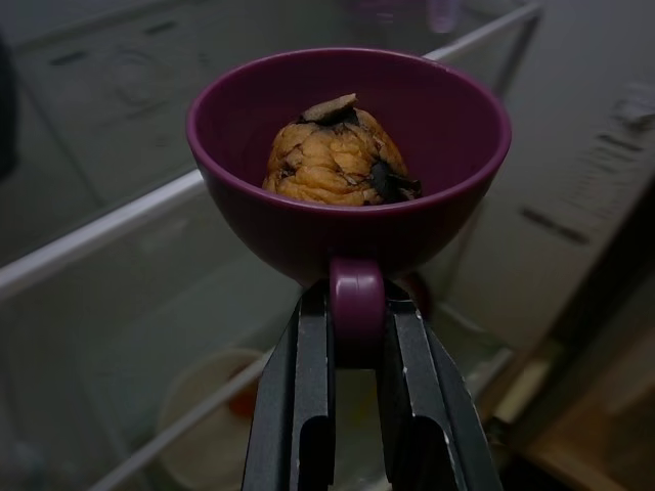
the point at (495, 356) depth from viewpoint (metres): 0.533
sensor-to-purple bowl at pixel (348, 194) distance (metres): 0.133
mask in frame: No
